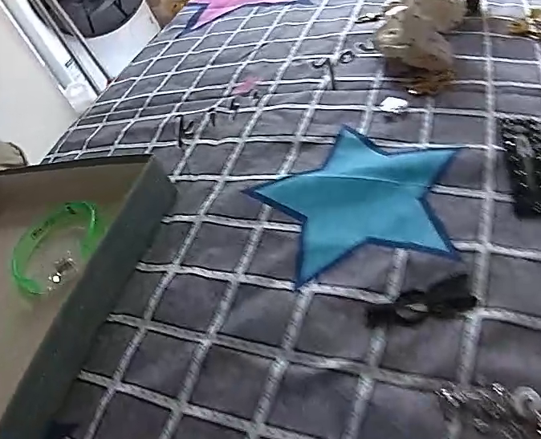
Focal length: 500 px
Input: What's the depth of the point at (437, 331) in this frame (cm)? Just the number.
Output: 21.4
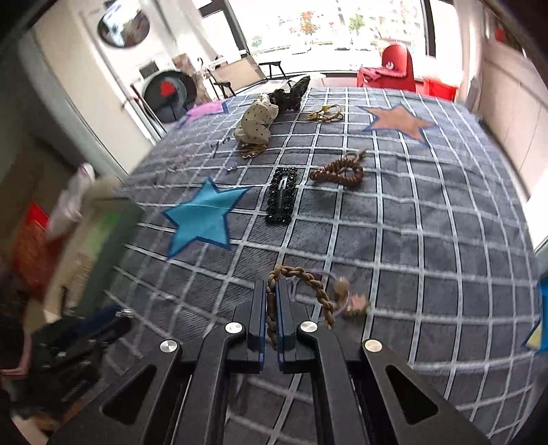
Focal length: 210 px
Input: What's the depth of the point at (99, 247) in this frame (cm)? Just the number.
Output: 29.5
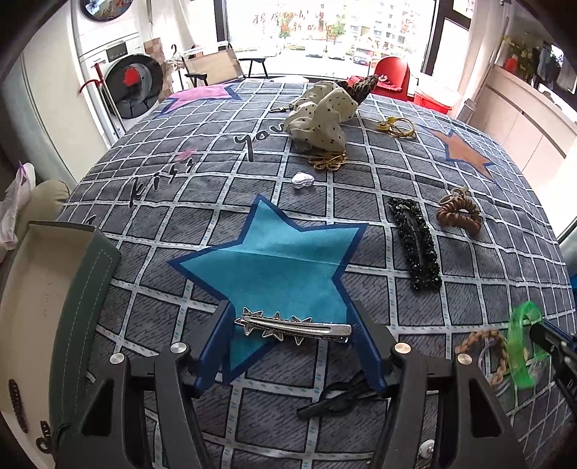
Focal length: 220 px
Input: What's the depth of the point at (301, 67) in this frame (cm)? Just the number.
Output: 146.6
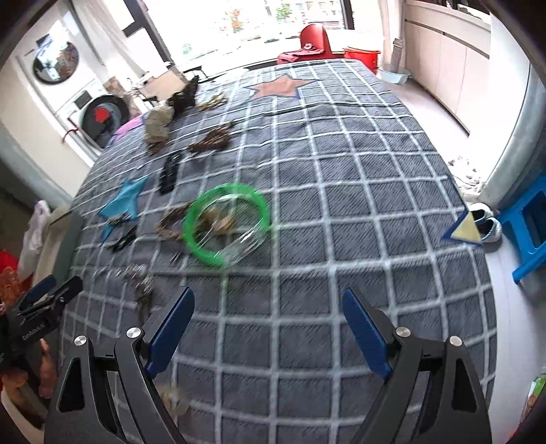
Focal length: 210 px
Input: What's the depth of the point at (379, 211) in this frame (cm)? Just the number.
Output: 16.0
